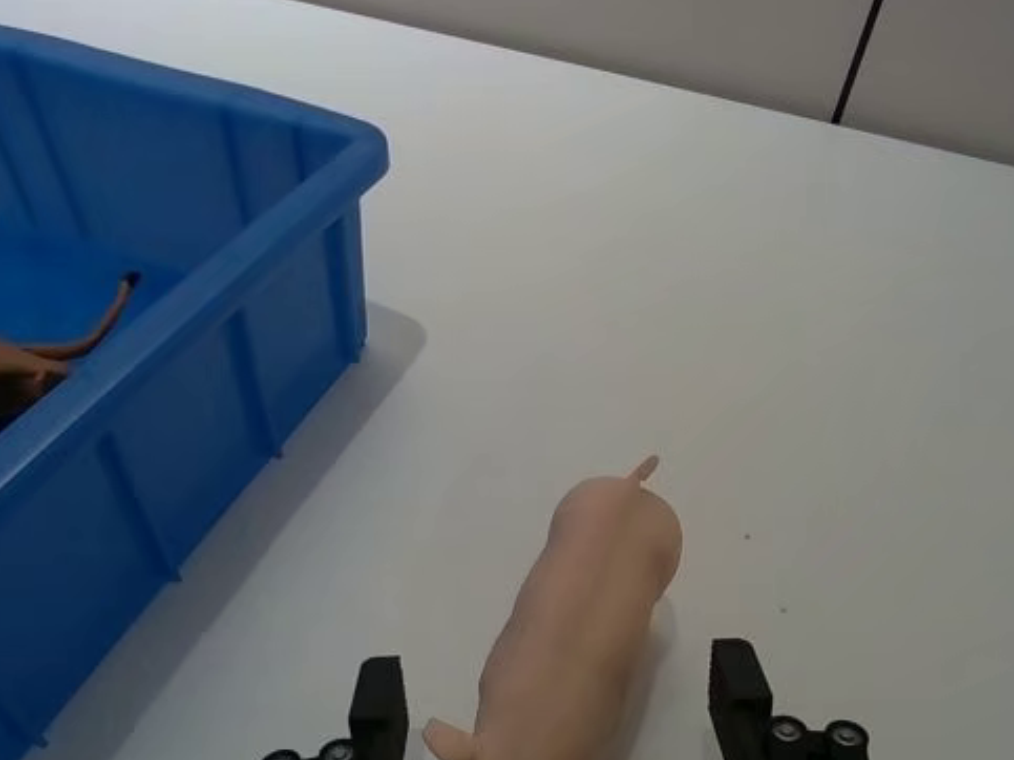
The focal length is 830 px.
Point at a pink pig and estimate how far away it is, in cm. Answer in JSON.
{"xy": [588, 580], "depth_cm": 15.9}
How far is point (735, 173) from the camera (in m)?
0.378
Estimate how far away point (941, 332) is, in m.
0.307
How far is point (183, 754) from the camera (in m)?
0.179
